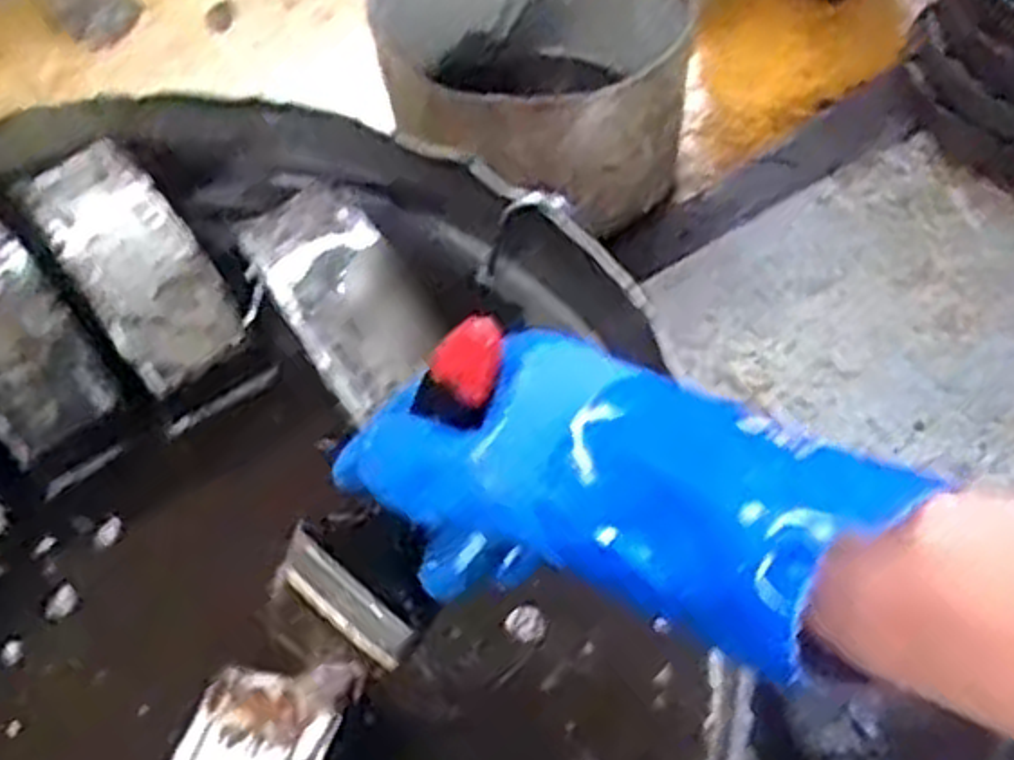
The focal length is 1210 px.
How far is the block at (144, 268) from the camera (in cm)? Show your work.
Opposite edges: (66, 160), (207, 372)
True span ~ 13.1 cm
Span in pixels = sqrt((207 - 66)**2 + (372 - 160)**2) = 255 px
Depth = focal length * true span / span in pixels = 1210 * 13.1 / 255 = 62.2 cm
